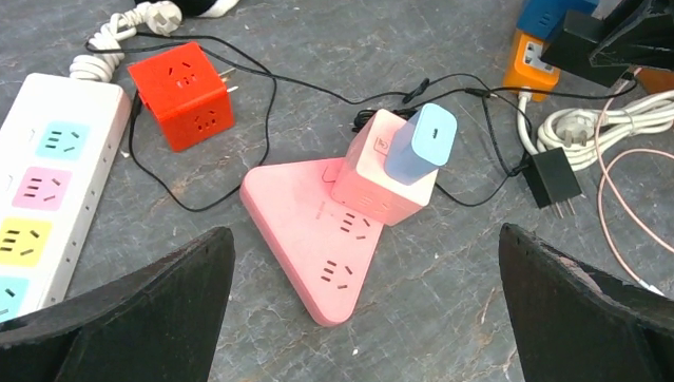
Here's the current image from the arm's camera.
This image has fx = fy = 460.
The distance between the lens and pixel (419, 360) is 359 millimeters.
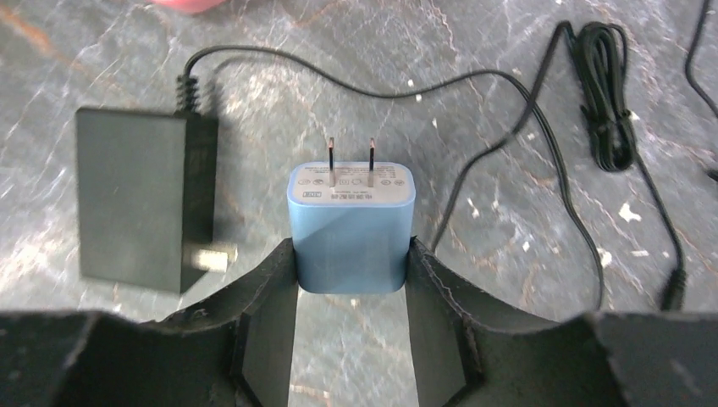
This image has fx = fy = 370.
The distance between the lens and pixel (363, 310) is 186 millimeters.
